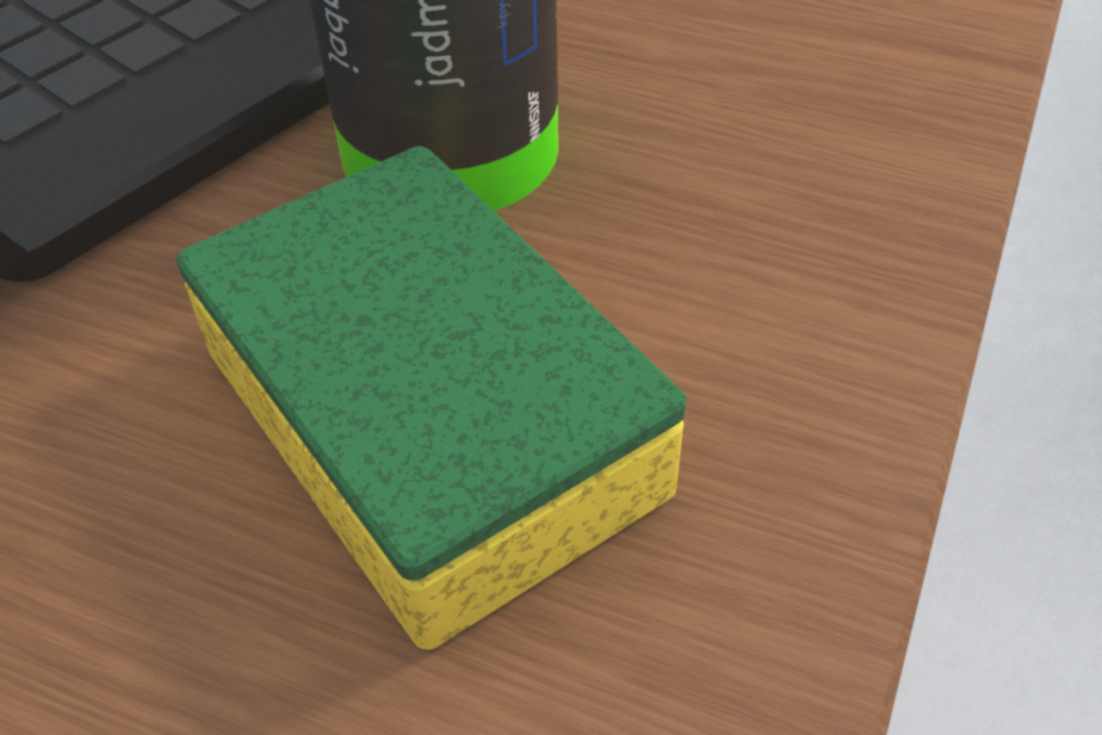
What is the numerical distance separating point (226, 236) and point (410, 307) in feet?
0.143

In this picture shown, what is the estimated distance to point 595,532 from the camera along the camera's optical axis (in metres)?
0.212

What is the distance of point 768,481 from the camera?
8.93 inches

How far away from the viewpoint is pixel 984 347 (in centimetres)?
115.5

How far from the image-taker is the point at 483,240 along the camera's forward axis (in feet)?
0.752

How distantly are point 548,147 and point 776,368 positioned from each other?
0.269 feet

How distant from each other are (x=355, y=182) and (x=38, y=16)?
140mm

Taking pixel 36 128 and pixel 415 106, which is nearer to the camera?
pixel 415 106

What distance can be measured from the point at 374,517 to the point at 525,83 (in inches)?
4.62

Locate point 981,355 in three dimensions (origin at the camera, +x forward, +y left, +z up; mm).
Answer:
(1149, -428, 12)

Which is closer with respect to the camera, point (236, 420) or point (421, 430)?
point (421, 430)

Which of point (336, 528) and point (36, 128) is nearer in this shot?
point (336, 528)

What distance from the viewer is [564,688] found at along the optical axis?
0.199 metres

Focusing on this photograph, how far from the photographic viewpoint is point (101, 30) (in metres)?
0.312

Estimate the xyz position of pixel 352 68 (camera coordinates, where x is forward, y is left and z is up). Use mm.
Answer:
(253, 44, 66)

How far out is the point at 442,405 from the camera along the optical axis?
202 millimetres

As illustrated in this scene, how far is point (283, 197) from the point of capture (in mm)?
285

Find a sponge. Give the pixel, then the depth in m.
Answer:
[435,387], 0.204 m
